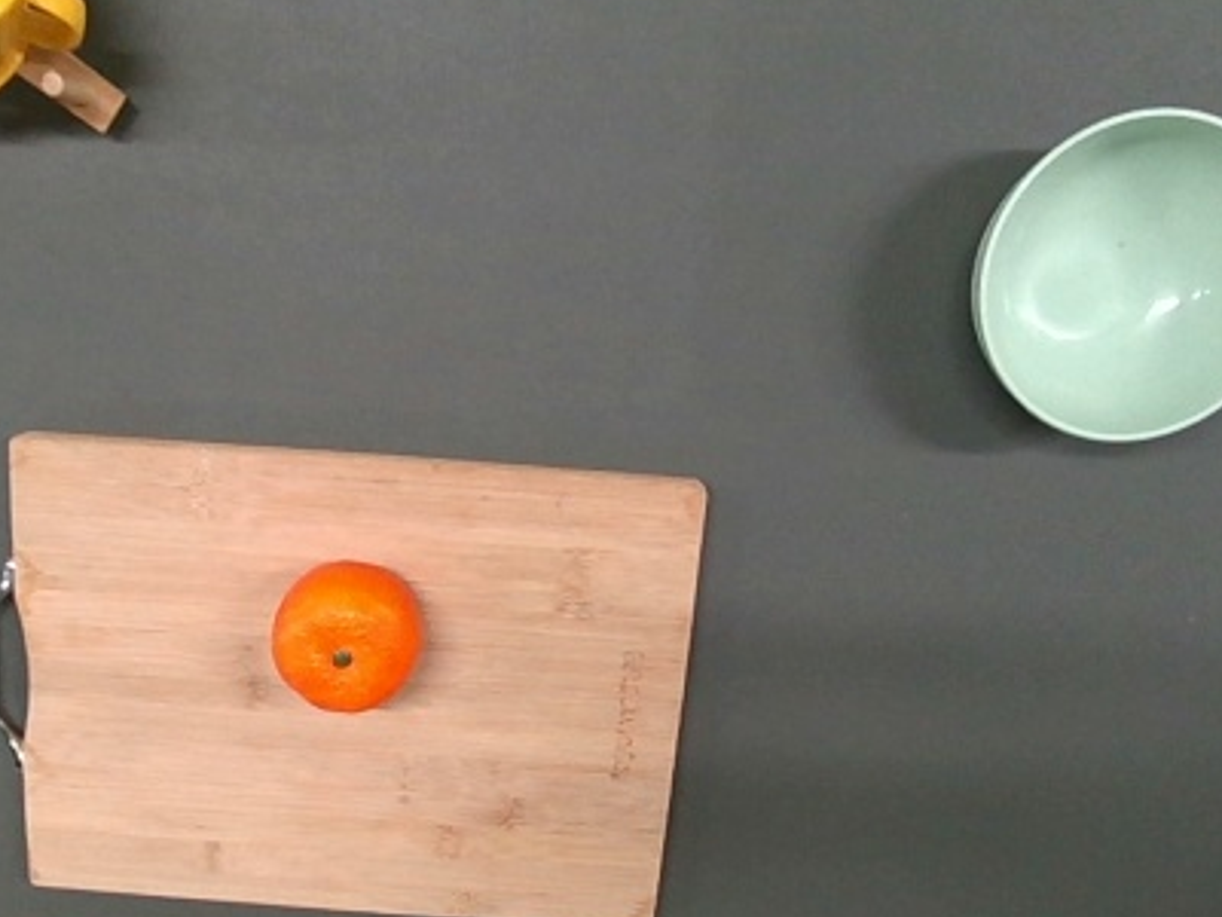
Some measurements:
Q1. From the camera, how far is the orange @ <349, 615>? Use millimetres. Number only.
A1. 525

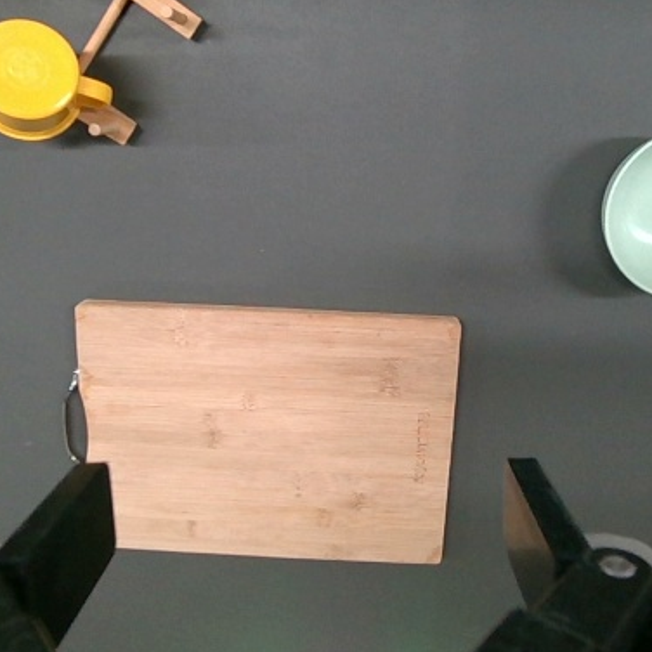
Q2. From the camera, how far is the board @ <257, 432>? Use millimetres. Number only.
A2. 597

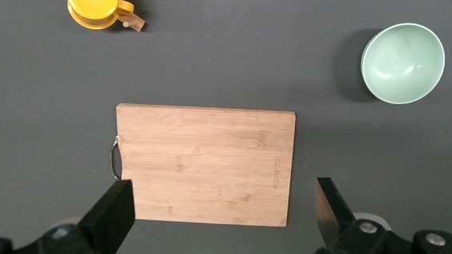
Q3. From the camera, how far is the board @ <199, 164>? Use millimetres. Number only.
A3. 597

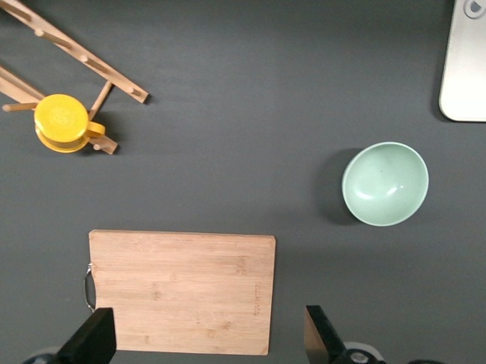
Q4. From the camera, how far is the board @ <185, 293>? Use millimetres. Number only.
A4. 598

